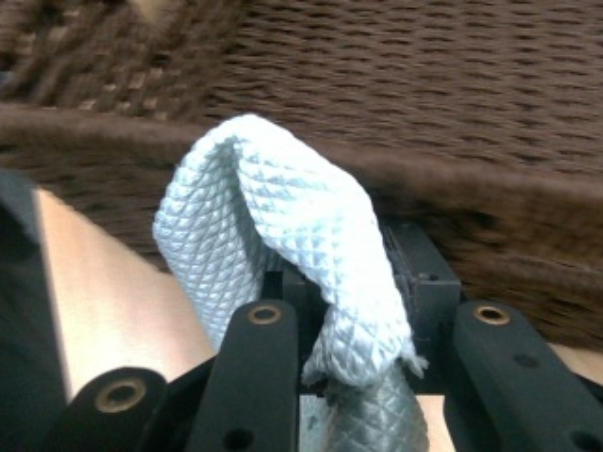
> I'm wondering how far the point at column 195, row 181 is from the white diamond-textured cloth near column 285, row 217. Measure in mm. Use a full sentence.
From the white diamond-textured cloth near column 285, row 217 to the point at column 195, row 181 it is 20 mm.
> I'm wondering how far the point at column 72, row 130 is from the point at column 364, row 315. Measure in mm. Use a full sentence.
From the point at column 364, row 315 to the point at column 72, row 130 it is 94 mm.
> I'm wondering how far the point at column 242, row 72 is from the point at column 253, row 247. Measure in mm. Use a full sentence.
From the point at column 253, row 247 to the point at column 242, row 72 it is 205 mm.
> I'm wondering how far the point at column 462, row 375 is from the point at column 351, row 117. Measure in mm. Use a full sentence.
From the point at column 351, row 117 to the point at column 462, row 375 it is 196 mm.
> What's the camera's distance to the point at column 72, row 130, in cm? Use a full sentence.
The z-distance from the camera to the point at column 72, row 130 is 11.3 cm.
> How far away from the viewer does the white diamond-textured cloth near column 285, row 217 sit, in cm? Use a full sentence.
The estimated depth of the white diamond-textured cloth near column 285, row 217 from the camera is 7.6 cm.
